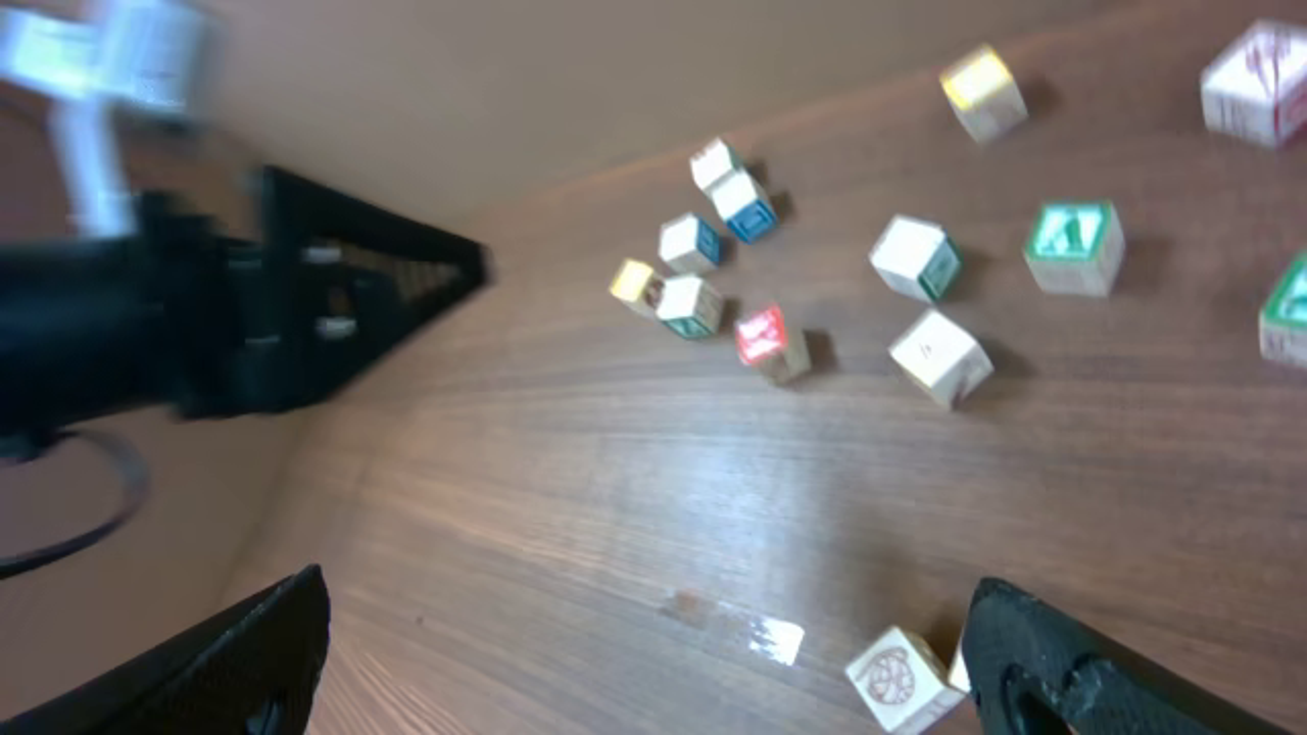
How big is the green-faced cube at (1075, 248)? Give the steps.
True span ≈ 4.1 cm
Endpoints: (1075, 203), (1075, 292)
Span in the image = 292 − 203 = 89 px
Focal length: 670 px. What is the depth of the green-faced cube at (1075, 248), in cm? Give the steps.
Distance = focal length × true span ÷ span in the image = 670 × 4.1 ÷ 89 = 30.9 cm
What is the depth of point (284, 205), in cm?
17.9
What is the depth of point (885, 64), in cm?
45.9
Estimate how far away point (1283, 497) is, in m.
0.236
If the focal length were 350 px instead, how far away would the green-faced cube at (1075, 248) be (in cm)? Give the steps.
Distance = focal length × true span ÷ span in the image = 350 × 4.1 ÷ 89 = 16.1 cm
